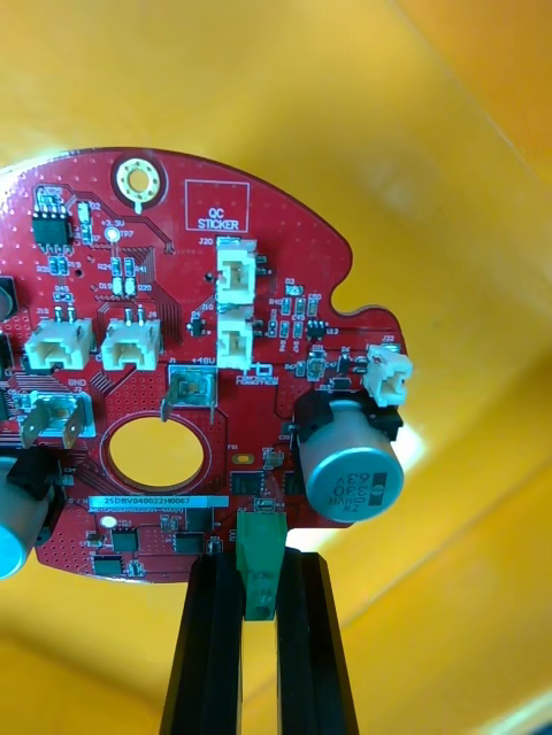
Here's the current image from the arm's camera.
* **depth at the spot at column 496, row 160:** 14cm
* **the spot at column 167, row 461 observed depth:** 18cm
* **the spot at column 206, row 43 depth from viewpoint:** 13cm
